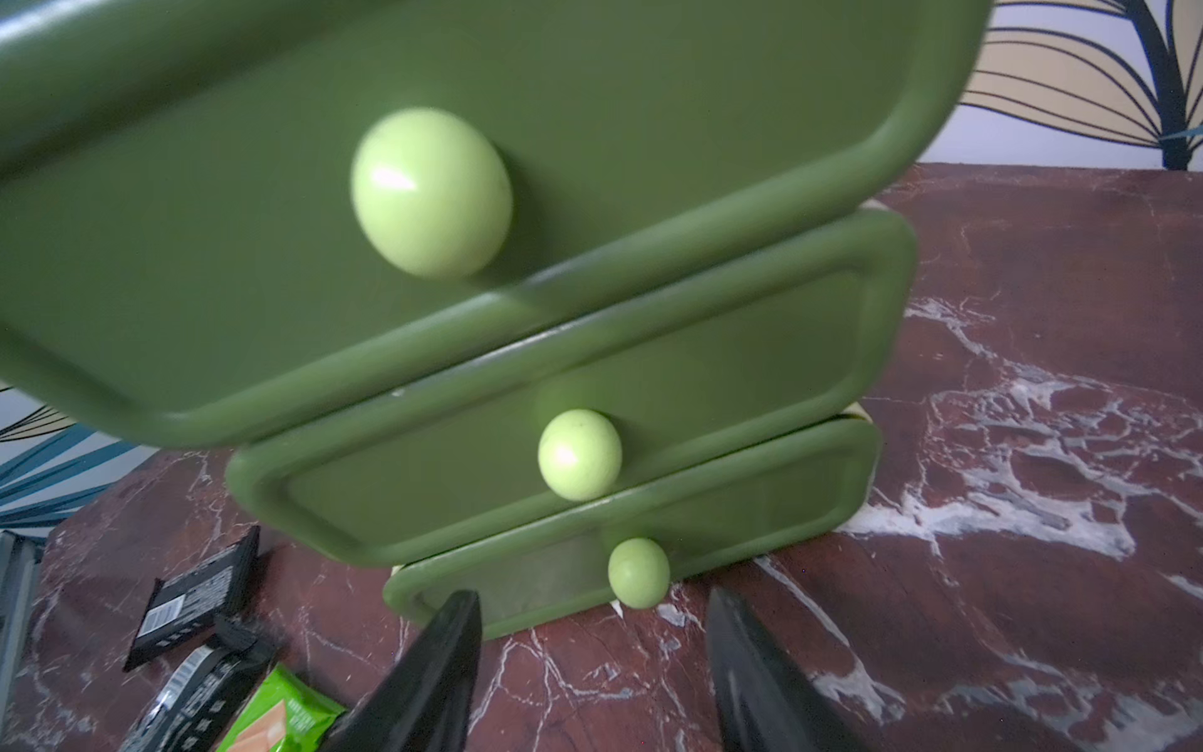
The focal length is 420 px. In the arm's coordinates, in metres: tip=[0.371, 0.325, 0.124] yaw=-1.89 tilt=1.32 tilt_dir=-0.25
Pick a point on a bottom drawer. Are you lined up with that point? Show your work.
Bottom drawer: pixel (749, 507)
Going straight down, the gripper lands at: (671, 725)
Gap right in the image ≈ 0.045 m
Gap up in the image ≈ 0.051 m
Image right, in the arm's axes = (cos(yaw), sin(yaw)) = (cos(-1.89), sin(-1.89)) = (-0.314, -0.949)
Image up, in the arm's axes = (-sin(yaw), cos(yaw)) = (0.949, -0.314)
Move = gap right × image right + gap up × image up = 0.045 × (-0.314, -0.949) + 0.051 × (0.949, -0.314) = (0.034, -0.059) m
Target = tip + move = (0.371, 0.325) + (0.034, -0.059) = (0.405, 0.266) m
Distance to move = √(0.034² + (-0.059)²) = 0.068 m
Lined up (within 0.02 m)? 0.068 ≥ 0.02, so no
